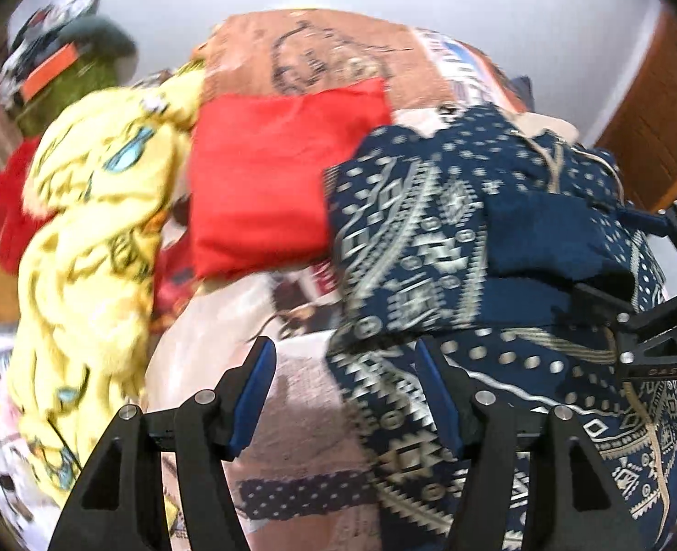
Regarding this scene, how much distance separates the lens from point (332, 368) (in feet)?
0.598

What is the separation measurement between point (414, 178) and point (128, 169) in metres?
0.276

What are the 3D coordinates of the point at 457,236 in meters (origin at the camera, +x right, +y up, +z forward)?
(0.093, 0.030, 0.207)

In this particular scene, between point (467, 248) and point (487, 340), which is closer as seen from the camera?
point (487, 340)

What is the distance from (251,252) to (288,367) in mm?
100

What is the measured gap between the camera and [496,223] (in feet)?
0.681

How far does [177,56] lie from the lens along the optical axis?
87.8 centimetres

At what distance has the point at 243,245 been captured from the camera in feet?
0.738

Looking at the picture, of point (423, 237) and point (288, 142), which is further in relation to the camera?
point (288, 142)

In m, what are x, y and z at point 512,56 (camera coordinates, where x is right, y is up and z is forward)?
(0.934, 1.188, 0.951)

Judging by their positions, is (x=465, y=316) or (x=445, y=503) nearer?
(x=445, y=503)

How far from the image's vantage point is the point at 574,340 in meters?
0.154

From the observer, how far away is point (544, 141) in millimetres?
218

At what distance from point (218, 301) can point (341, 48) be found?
1.546 ft

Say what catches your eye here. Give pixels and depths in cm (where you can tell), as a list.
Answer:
- yellow printed garment (93, 232)
- bedspread (327, 58): 37.4 cm
- wooden door (648, 113)
- red cloth (276, 177): 24.5 cm

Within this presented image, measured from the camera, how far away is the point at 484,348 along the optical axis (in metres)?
0.162

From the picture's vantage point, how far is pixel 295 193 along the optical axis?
0.238 metres

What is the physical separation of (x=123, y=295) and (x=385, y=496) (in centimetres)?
24.9
